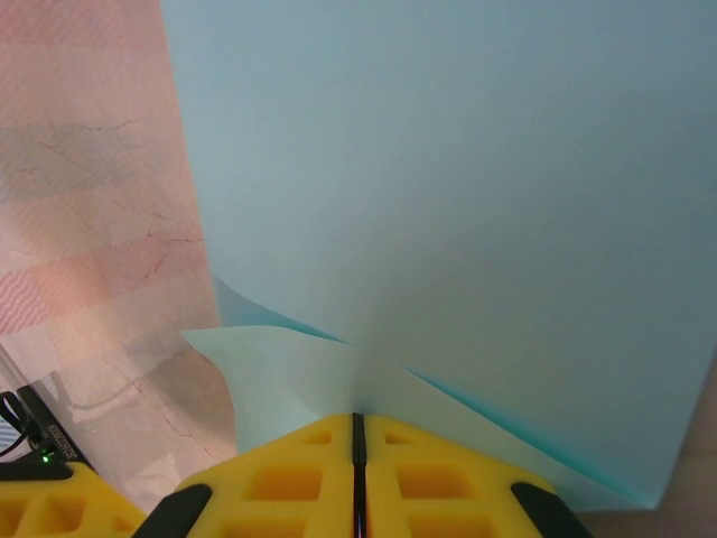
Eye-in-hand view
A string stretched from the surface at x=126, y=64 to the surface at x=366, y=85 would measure 79 millimeters.
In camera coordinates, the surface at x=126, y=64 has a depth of 112 millimeters.
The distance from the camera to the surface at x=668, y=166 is 46 millimeters.
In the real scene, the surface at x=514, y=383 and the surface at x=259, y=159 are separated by 63 millimeters, point to point.
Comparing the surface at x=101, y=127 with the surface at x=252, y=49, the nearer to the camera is the surface at x=252, y=49.
